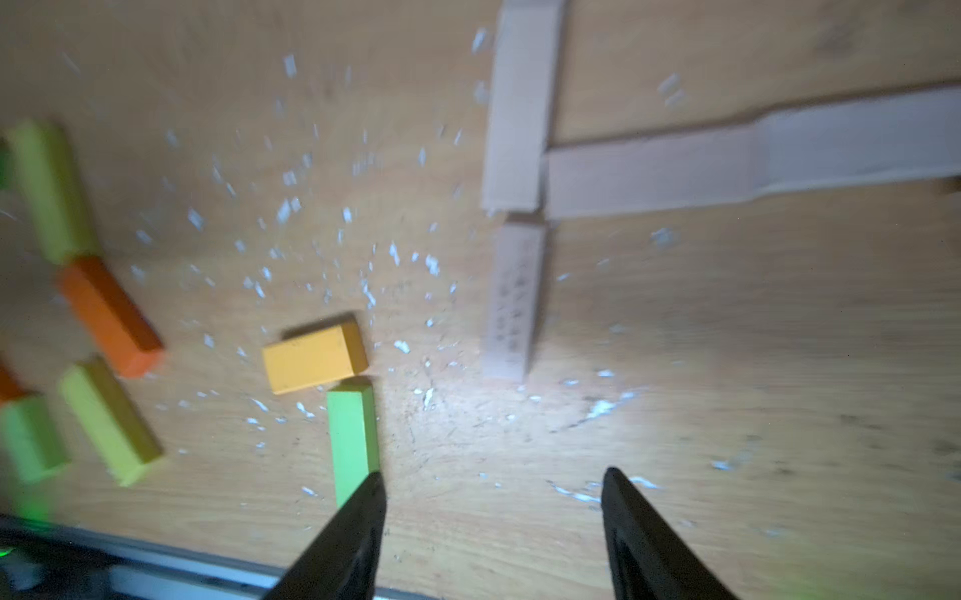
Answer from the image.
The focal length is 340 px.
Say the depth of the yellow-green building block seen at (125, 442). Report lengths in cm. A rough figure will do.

Looks like 24 centimeters.

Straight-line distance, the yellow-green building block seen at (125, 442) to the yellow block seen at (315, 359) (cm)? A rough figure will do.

Approximately 18 centimeters.

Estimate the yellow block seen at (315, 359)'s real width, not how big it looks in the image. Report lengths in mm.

Approximately 29 millimeters.

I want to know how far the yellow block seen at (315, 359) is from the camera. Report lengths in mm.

Roughly 197 millimeters.

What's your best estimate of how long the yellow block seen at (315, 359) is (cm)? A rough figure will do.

About 6 centimeters.

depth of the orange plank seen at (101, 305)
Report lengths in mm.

That's 236 millimeters.

